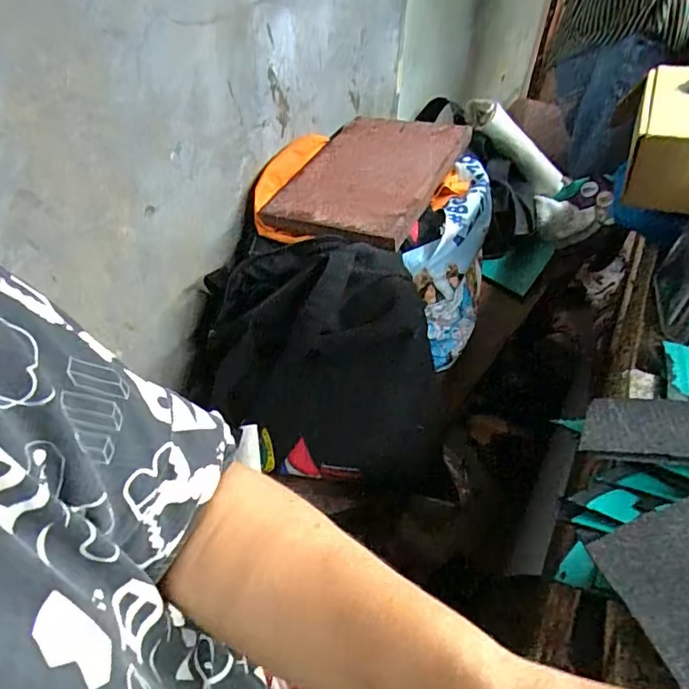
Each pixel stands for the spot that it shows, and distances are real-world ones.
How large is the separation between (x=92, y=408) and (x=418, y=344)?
36.4 centimetres

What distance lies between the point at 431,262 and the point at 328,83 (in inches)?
13.12

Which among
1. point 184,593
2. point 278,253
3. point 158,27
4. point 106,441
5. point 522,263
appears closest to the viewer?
point 106,441

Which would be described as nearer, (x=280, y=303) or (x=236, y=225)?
(x=280, y=303)

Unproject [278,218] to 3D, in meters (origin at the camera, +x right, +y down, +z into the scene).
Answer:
(-0.081, -0.154, 0.644)

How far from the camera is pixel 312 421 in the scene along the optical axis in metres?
0.568

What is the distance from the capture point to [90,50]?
43.4cm

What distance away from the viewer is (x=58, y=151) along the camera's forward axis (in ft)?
1.443

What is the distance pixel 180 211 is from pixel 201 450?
0.376 m

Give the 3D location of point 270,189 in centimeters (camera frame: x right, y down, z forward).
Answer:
(-9.5, -19.9, 67.3)

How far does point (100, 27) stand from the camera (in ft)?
1.446

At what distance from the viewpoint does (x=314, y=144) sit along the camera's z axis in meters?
0.715

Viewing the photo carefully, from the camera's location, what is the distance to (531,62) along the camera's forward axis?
167.7 cm

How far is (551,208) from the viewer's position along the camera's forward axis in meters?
0.867

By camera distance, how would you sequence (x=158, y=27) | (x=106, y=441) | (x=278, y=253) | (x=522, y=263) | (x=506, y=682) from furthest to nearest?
(x=522, y=263)
(x=278, y=253)
(x=158, y=27)
(x=106, y=441)
(x=506, y=682)

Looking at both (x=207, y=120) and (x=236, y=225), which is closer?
(x=207, y=120)

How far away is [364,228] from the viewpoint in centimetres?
59.1

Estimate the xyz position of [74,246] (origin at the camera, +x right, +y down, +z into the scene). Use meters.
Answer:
(-0.256, -0.093, 0.496)

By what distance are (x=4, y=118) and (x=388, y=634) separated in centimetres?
43.2

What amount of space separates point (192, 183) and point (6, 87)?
21.5cm

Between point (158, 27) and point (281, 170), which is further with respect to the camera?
point (281, 170)

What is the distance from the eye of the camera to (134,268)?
0.572 meters

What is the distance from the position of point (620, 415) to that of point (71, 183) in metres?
0.484
